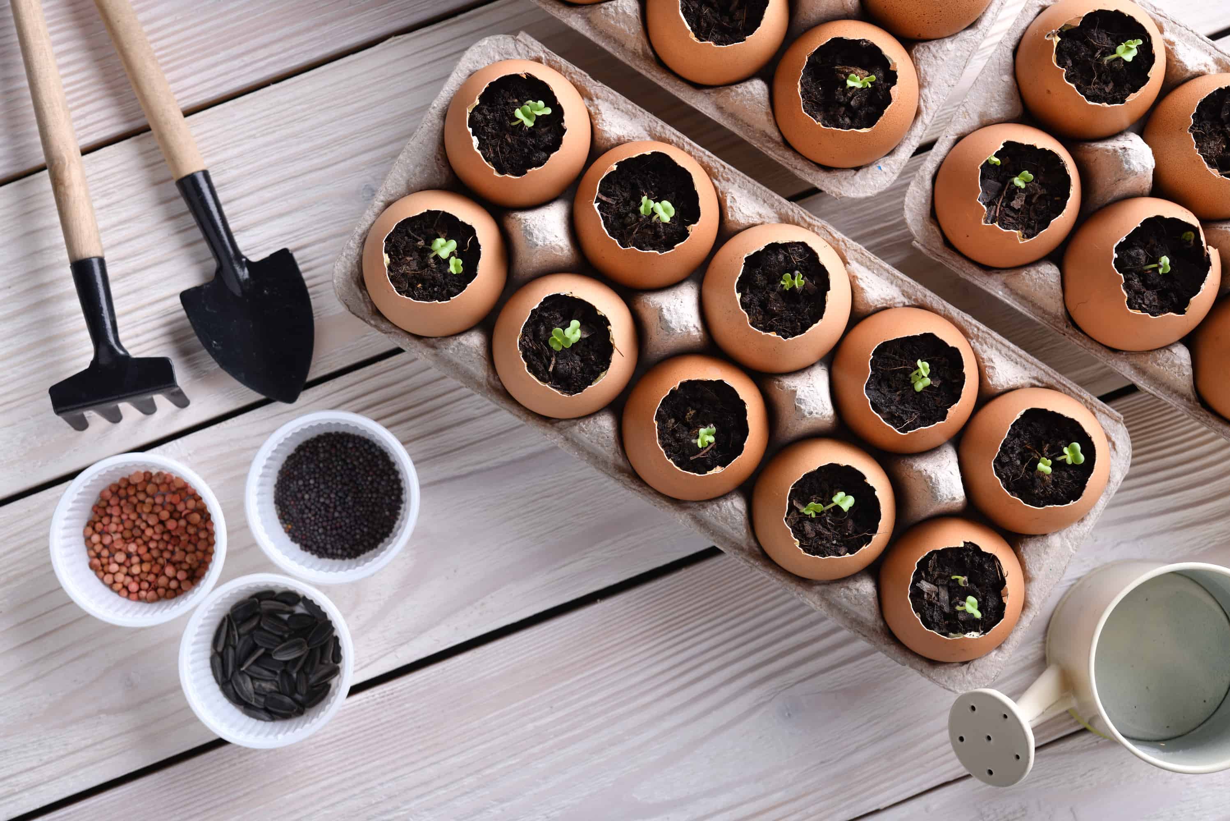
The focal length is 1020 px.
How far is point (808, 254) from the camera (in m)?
0.299
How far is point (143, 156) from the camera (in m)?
0.358
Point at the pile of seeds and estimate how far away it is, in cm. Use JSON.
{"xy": [149, 536], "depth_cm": 34.3}
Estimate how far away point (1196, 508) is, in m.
0.361
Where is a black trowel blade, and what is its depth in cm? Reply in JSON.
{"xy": [258, 326], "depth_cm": 34.7}
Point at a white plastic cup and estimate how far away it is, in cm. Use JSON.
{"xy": [213, 693], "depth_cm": 34.0}
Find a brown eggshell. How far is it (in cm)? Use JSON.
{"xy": [1107, 282], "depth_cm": 30.0}
